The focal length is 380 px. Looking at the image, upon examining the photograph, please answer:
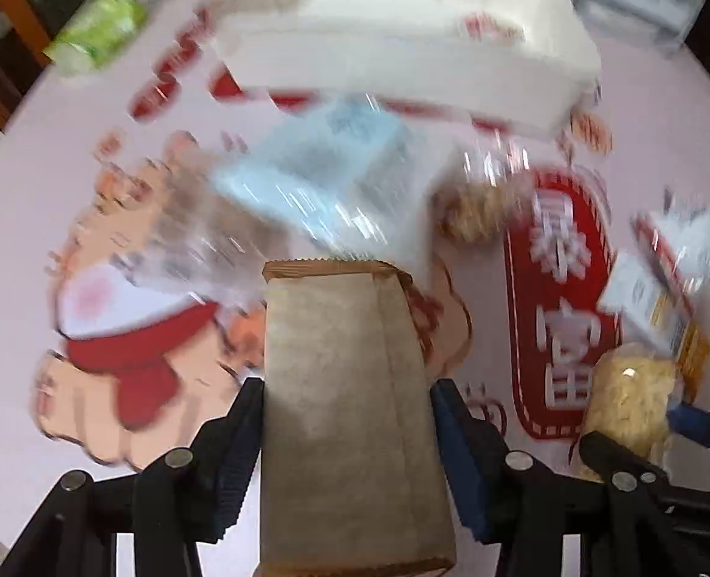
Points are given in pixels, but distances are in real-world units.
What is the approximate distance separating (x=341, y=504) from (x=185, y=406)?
165 mm

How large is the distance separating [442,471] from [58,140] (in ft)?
1.609

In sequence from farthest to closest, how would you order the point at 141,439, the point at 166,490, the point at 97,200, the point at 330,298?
the point at 97,200 > the point at 141,439 > the point at 330,298 > the point at 166,490

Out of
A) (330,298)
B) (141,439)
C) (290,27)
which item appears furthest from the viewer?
(290,27)

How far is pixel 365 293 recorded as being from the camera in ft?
0.452

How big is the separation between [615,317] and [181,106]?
0.427m

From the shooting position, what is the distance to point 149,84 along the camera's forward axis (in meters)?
0.331

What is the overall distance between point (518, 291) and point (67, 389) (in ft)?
1.125

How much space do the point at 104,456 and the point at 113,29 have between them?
1.756 ft

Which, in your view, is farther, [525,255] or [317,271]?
[525,255]

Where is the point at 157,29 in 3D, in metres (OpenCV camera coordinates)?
(-0.277, -0.371, 0.382)

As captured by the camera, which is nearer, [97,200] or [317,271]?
[317,271]

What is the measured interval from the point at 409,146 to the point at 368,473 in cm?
20.5

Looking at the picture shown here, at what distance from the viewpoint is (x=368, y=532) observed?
0.085m

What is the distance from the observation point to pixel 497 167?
0.819ft

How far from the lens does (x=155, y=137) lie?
0.298 metres

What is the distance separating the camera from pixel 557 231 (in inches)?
10.10

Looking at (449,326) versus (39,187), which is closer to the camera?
(449,326)

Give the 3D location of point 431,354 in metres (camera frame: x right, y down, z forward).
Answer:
(0.048, 0.040, 0.226)

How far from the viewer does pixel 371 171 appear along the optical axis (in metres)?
0.216

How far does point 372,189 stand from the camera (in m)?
0.207

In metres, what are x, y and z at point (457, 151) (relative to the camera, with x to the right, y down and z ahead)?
(0.073, -0.096, 0.245)

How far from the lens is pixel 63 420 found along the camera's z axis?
0.209 meters
